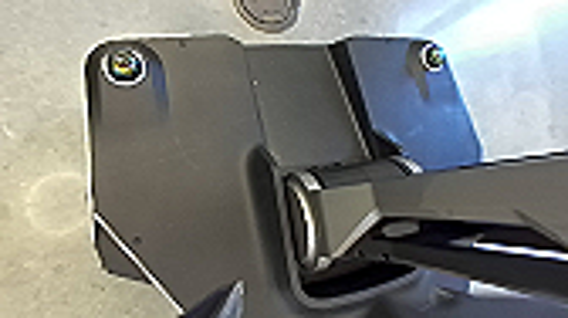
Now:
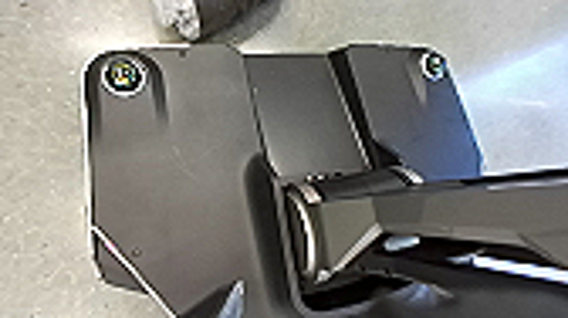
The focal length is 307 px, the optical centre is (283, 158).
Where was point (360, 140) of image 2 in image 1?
[359, 131]
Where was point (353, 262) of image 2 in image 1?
[352, 248]
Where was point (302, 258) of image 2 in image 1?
[302, 248]
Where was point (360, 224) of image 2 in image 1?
[359, 210]
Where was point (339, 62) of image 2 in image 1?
[339, 54]
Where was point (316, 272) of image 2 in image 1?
[315, 259]
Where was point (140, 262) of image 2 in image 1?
[140, 249]
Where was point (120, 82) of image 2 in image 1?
[120, 72]
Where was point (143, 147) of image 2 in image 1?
[144, 136]
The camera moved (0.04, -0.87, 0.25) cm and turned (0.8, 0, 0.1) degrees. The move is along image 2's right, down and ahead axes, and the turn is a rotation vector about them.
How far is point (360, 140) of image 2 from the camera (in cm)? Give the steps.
In image 1: (359, 131)
Lens distortion: small
With the camera's turn undone = (359, 131) rotated by (-0.8, 0, -0.1) degrees = (359, 135)
Shift in y = 135 − 140 = -5 px, too small to triangulate
Estimated depth ≈ 54.4 cm
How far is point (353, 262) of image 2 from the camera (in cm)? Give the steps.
In image 1: (352, 248)
Lens distortion: small
With the camera's turn undone = (352, 248) rotated by (-0.8, 0, -0.1) degrees = (352, 253)
Shift in y = 253 − 262 = -9 px, too small to triangulate
Estimated depth ≈ 31.9 cm
